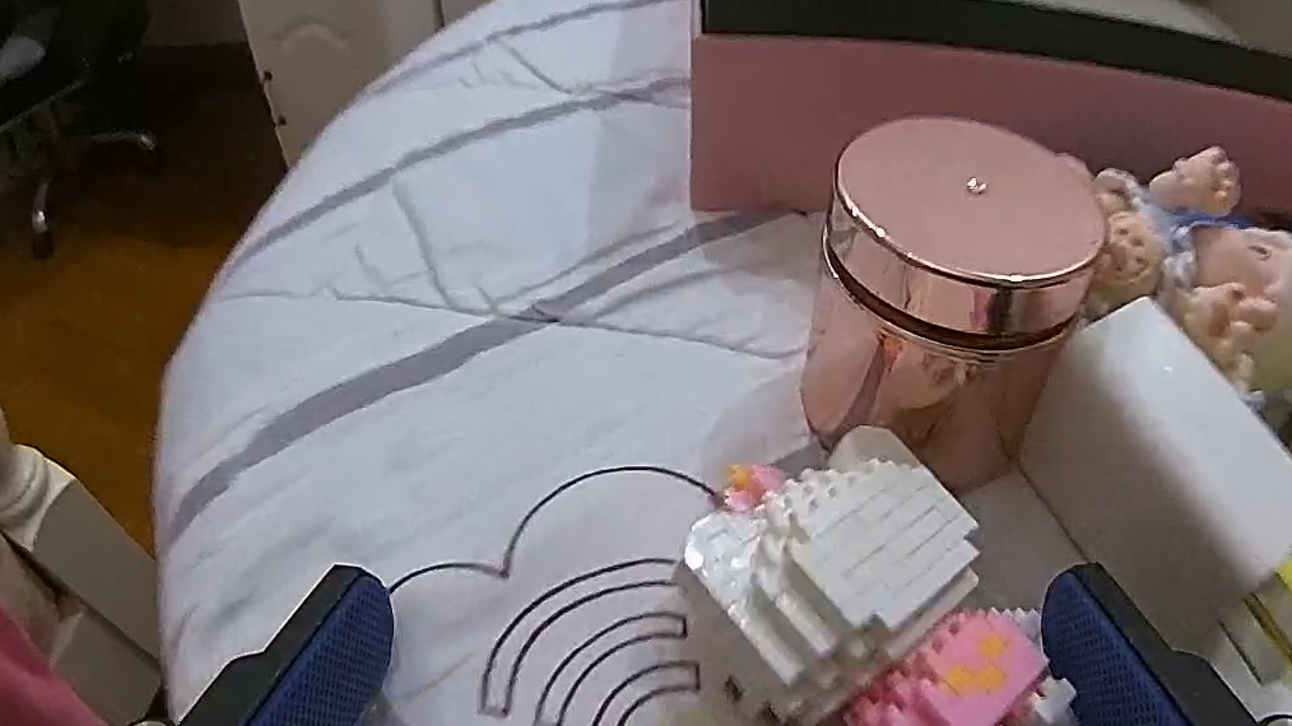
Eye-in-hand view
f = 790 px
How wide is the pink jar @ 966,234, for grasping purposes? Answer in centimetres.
3.9
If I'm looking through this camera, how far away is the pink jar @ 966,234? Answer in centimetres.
10.8
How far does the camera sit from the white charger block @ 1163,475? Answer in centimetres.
10.0
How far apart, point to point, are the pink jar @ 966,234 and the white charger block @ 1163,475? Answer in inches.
1.8
